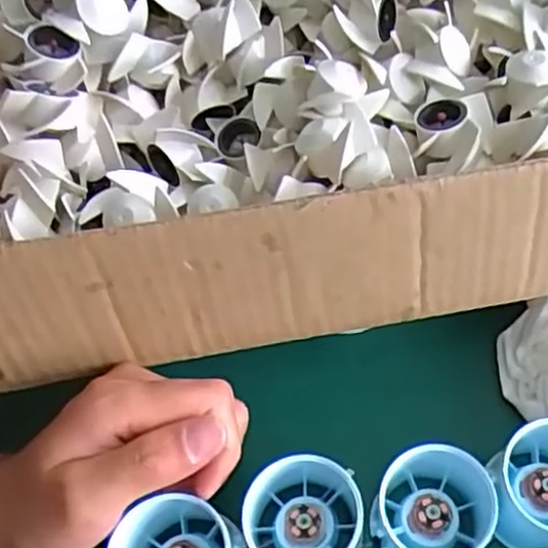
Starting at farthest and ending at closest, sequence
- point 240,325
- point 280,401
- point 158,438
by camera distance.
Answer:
point 280,401 → point 240,325 → point 158,438

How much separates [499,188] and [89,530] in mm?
219

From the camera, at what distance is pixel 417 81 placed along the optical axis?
33.7cm

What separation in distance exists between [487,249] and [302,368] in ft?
0.491

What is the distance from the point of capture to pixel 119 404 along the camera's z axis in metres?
0.302

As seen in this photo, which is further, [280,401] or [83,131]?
[280,401]

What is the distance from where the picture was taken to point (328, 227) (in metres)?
0.297

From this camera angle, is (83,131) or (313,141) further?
(83,131)

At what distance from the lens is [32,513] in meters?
0.300

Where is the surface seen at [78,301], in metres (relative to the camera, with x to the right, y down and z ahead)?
(-0.082, 0.012, 0.314)

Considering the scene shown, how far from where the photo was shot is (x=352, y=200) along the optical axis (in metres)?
0.294

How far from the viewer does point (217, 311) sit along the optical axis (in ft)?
1.074

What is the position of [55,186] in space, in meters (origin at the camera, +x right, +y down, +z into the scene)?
(-0.102, -0.041, 0.357)

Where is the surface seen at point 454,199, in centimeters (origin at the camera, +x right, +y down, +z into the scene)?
(7.7, -3.2, 29.6)

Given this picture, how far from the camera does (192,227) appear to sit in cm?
29.8

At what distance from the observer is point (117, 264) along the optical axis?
0.993ft

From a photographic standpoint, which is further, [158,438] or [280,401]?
[280,401]

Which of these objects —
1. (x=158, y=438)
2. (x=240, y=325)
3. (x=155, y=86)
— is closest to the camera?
(x=158, y=438)

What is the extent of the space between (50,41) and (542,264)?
26.1 centimetres

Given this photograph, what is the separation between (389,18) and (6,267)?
214mm

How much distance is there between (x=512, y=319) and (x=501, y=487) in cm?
10.3

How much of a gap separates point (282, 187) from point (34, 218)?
0.369 feet

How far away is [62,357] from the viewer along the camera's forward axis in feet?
1.105
